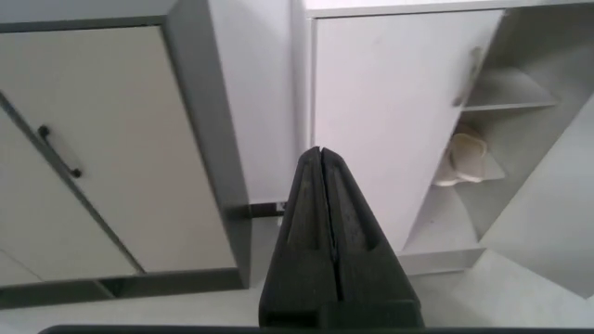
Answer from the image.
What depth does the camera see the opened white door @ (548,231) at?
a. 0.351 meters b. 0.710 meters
b
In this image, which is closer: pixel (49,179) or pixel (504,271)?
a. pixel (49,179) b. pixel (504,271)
a
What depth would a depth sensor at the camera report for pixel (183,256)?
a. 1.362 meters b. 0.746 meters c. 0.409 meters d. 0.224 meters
b
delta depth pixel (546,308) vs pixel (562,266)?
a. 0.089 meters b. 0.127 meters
b
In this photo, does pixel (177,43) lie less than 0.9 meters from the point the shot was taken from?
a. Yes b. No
a
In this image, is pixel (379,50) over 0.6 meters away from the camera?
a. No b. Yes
a
